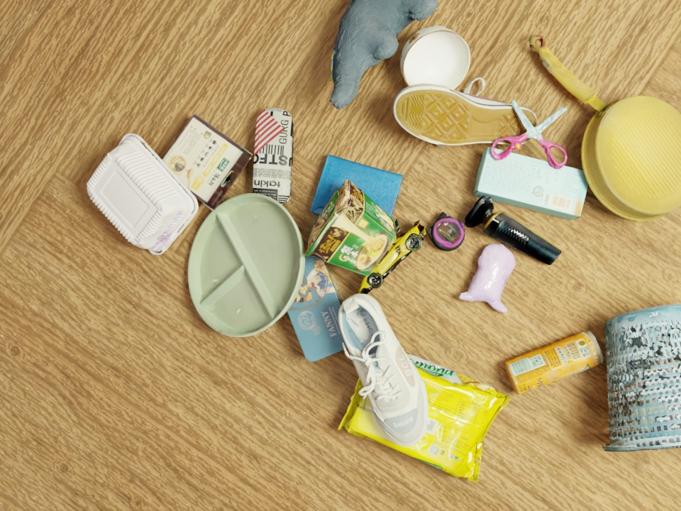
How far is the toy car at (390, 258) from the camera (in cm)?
104.5
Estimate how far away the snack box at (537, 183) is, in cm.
105.1
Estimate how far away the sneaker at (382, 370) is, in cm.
96.3
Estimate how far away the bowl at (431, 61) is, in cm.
105.0
